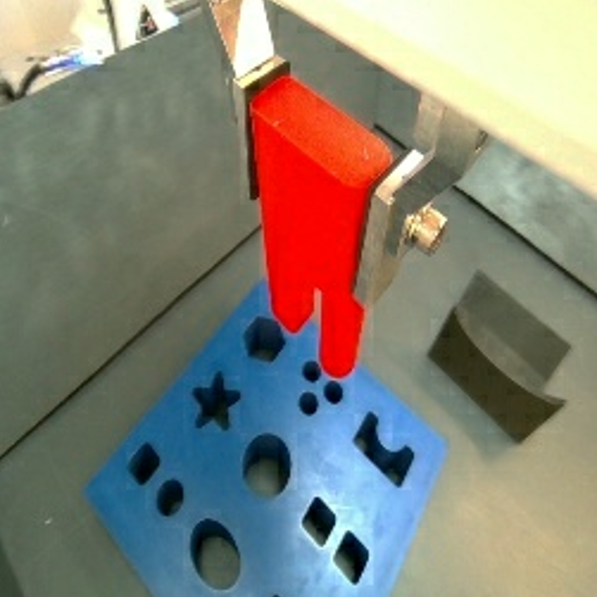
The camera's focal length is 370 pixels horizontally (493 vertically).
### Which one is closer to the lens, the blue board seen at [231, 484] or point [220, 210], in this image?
the blue board seen at [231, 484]

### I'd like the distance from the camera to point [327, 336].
0.177 metres

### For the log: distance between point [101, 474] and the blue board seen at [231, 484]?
0.111 metres

